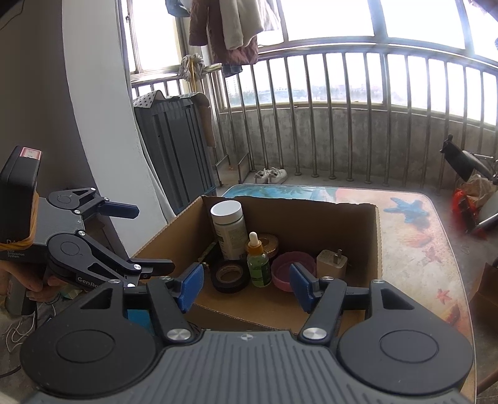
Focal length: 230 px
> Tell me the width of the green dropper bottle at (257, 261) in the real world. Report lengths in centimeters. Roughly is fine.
3
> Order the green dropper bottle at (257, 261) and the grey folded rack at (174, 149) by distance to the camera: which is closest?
green dropper bottle
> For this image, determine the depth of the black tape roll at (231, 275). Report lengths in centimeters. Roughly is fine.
35
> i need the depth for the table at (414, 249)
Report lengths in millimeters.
359
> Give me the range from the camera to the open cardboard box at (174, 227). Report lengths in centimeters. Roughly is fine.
33
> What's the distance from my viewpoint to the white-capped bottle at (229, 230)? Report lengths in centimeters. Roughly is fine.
33
